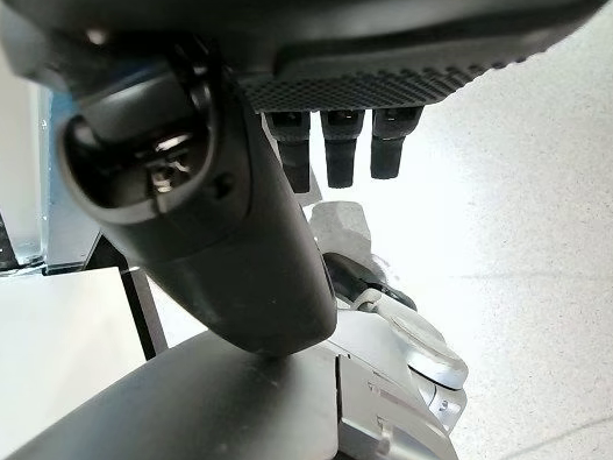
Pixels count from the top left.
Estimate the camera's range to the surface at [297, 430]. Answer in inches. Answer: I'd estimate 3.0 inches.
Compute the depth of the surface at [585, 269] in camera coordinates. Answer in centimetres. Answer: Looks like 54.8 centimetres.
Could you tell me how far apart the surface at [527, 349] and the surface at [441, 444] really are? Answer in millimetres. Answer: My estimate is 548 millimetres.
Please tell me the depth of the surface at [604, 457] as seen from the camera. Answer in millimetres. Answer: I'd estimate 525 millimetres.
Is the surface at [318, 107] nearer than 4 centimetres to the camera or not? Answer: No
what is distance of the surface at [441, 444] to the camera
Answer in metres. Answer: I'd estimate 0.121 metres.
